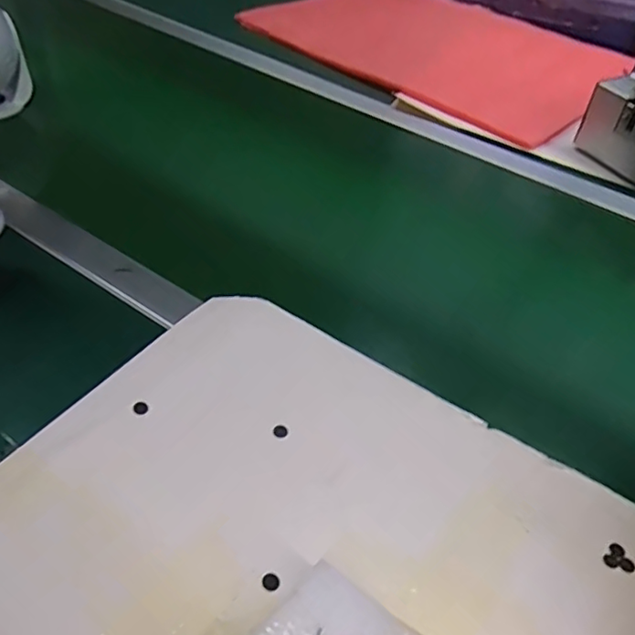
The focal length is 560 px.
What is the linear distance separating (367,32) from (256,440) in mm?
804

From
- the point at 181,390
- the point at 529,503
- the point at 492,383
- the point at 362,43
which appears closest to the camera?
the point at 529,503

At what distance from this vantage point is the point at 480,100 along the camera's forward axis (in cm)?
86.1

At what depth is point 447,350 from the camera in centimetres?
140.7

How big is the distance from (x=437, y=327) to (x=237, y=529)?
44.35 inches

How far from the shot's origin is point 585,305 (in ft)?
4.01

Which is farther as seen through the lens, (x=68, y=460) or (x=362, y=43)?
(x=362, y=43)

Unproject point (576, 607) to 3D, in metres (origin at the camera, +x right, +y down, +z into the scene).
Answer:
(0.155, 0.174, 0.316)

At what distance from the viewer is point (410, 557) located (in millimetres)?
330

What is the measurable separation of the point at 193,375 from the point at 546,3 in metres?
0.95

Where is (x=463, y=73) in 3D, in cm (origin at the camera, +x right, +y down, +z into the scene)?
(22.5, -36.7, 91.9)

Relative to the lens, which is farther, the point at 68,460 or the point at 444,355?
the point at 444,355

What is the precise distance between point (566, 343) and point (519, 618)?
3.448 feet

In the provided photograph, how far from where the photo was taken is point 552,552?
1.114 feet

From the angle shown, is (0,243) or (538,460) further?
(0,243)

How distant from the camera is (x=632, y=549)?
34.2 centimetres

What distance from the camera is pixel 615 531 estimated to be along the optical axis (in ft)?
1.15

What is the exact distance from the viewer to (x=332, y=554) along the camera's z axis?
324mm

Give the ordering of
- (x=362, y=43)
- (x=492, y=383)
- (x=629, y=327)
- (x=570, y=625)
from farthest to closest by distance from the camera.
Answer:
(x=492, y=383)
(x=629, y=327)
(x=362, y=43)
(x=570, y=625)

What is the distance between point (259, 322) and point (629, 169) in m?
0.50

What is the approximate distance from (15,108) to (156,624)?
0.66 metres

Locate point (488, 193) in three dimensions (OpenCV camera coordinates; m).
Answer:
(0.360, -0.253, 1.226)

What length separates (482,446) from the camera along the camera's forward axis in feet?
1.27
